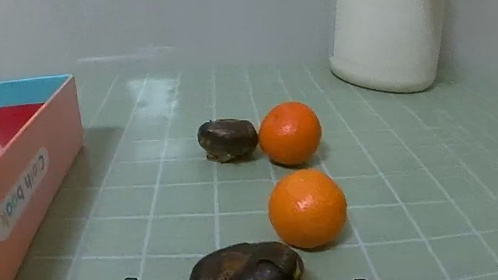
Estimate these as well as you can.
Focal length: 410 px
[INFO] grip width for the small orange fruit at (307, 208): 4 cm
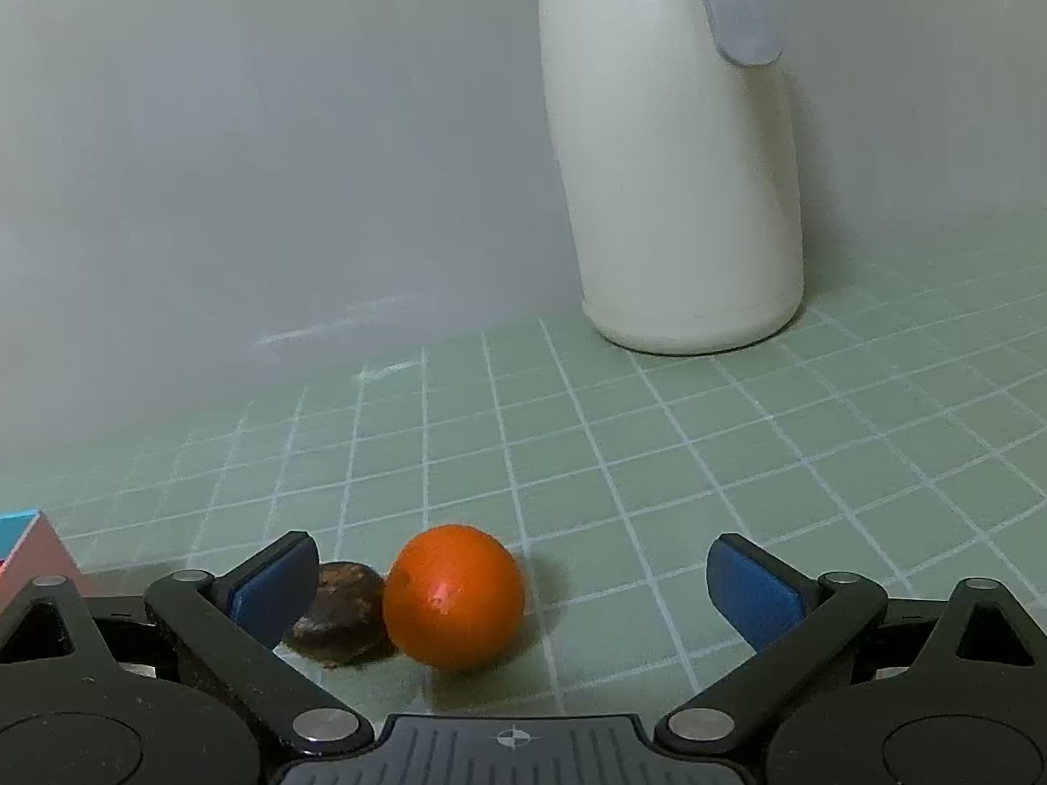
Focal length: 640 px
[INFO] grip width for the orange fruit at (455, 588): 4 cm
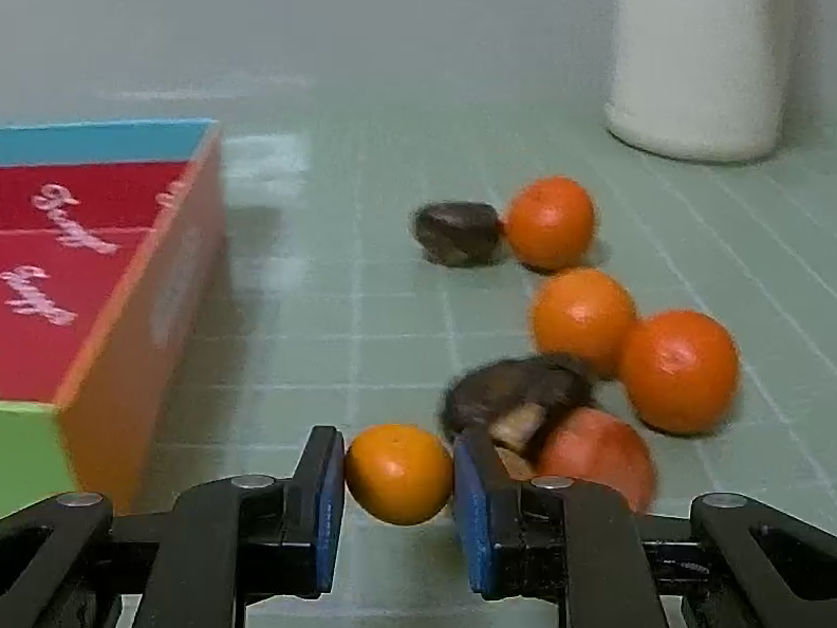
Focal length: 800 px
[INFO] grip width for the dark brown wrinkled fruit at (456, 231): 4 cm
